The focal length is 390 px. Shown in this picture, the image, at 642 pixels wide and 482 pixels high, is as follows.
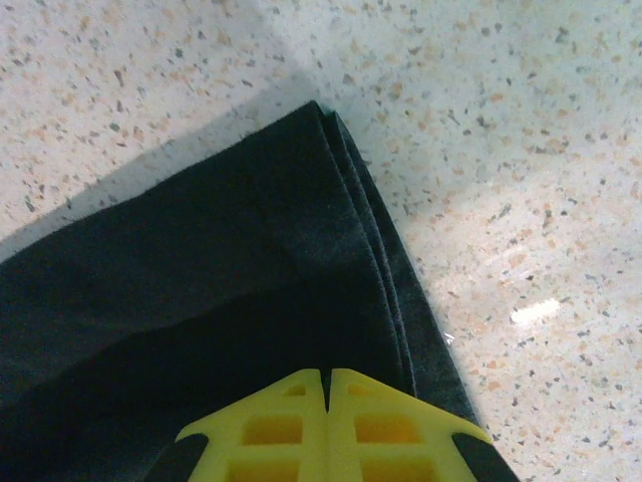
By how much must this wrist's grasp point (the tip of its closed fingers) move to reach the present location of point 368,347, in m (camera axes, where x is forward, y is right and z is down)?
(0.032, 0.013, -0.002)

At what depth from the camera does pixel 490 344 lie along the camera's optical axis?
13.4 centimetres

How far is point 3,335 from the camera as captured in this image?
15.4cm

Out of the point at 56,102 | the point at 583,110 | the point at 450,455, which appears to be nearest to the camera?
the point at 450,455

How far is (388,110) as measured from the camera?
11.4cm

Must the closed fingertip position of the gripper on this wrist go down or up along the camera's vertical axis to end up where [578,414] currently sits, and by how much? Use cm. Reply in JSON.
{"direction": "down", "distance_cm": 2.5}

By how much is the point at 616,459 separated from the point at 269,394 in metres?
0.141

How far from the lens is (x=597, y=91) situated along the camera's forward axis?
10.5cm

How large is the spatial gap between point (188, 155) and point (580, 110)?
4.58 inches

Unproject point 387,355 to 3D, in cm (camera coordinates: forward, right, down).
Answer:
(12.4, 2.1, 3.5)

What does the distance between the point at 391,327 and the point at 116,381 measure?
0.114 m

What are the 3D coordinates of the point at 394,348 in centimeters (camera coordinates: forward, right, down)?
(12.3, 2.3, 3.2)

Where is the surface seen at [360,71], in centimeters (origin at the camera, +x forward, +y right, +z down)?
(11.2, 1.1, -4.9)

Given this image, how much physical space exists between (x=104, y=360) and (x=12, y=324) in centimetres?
3.7

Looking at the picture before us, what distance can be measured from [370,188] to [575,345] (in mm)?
86

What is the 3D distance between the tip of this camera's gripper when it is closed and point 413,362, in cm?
5.1

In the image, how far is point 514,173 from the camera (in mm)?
114

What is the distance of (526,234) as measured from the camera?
120 mm

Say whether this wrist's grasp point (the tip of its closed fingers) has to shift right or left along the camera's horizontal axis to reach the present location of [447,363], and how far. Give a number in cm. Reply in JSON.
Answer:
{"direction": "right", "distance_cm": 4.2}

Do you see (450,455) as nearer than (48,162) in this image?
Yes

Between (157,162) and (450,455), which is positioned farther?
(157,162)

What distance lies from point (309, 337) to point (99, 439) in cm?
10.5

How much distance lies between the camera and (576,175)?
112 millimetres

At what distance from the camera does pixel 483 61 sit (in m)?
0.106

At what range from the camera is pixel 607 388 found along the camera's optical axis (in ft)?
0.434

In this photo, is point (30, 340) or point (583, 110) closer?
point (583, 110)

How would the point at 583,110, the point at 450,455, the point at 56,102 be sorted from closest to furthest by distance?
the point at 450,455 → the point at 583,110 → the point at 56,102
